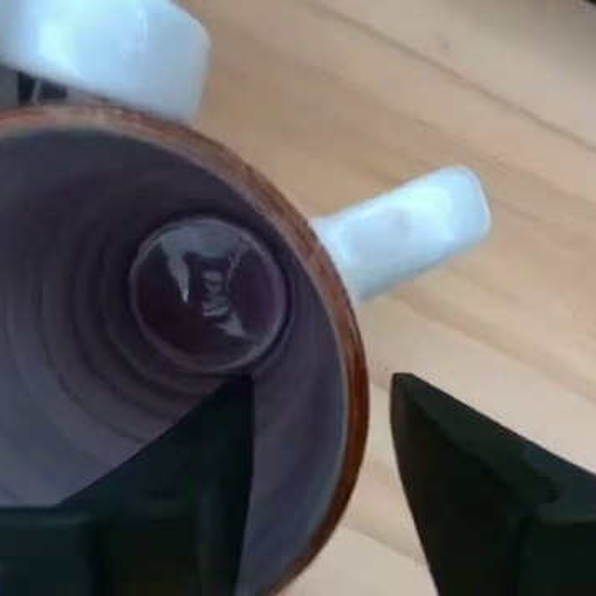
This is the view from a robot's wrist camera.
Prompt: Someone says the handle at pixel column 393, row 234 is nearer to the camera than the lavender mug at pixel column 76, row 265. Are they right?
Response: Yes.

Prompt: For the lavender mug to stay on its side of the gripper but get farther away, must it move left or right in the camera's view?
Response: Left.

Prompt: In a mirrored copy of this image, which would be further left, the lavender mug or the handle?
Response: The handle.

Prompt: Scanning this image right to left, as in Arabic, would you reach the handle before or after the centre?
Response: Before.

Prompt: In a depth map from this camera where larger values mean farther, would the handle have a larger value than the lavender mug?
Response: No.

